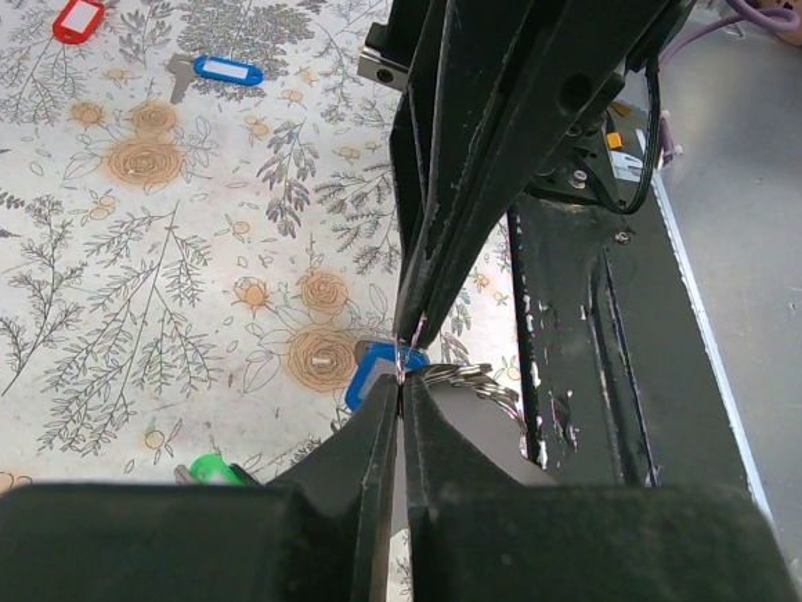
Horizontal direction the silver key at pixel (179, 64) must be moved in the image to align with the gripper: right.
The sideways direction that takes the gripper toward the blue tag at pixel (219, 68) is left.
